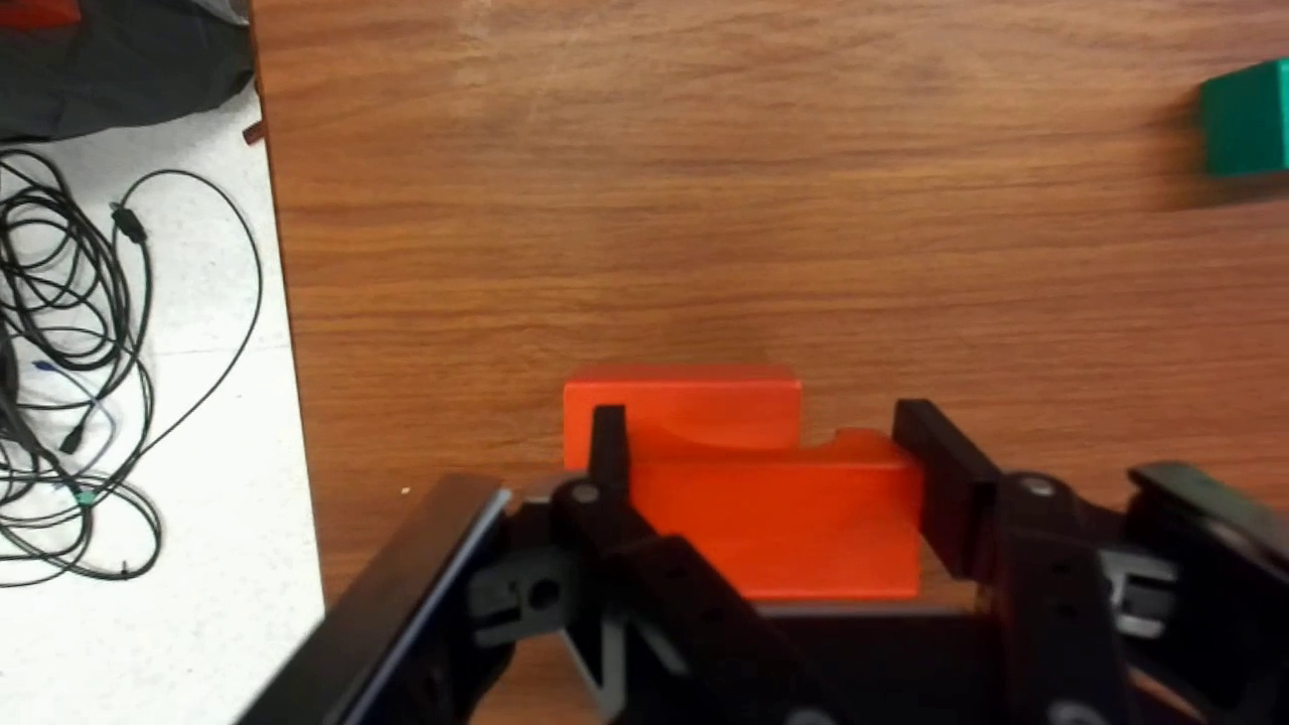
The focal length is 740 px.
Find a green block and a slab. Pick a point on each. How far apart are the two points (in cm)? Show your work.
Green block: at (1247, 120), depth ≈ 21.1 cm
Slab: at (696, 408), depth ≈ 16.8 cm
Difference in the image plane ≈ 17.8 cm
Depth difference = 21.1 - 16.8 = 4.3 cm
Total distance = sqrt(difference in the image plane^2 + depth difference^2) = sqrt(17.8^2 + 4.3^2) = 18.3 cm
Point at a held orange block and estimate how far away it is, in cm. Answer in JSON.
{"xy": [774, 524], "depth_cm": 14.9}
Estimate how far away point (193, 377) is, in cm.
108.4
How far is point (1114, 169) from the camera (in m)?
0.234
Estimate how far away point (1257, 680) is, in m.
0.097
